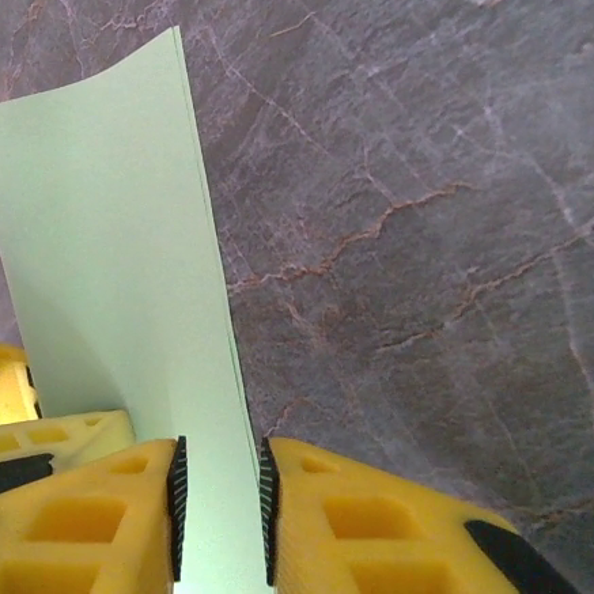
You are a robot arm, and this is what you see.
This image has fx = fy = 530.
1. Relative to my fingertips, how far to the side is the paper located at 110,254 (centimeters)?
3.3 centimetres to the left
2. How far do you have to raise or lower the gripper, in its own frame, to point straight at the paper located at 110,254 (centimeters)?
0.7 centimetres up
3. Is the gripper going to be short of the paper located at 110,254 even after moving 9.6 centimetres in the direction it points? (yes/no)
no
